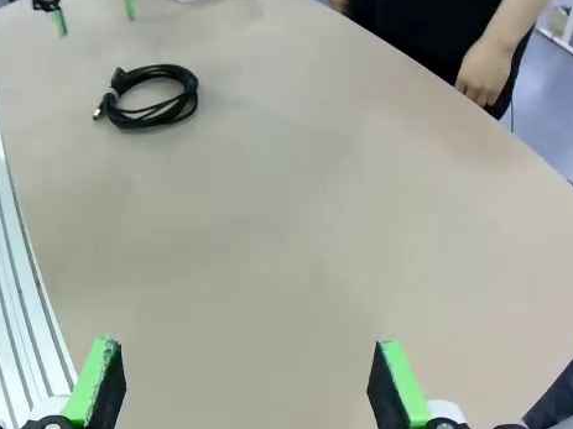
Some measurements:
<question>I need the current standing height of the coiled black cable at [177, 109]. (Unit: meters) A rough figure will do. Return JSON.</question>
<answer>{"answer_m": 0.02}</answer>
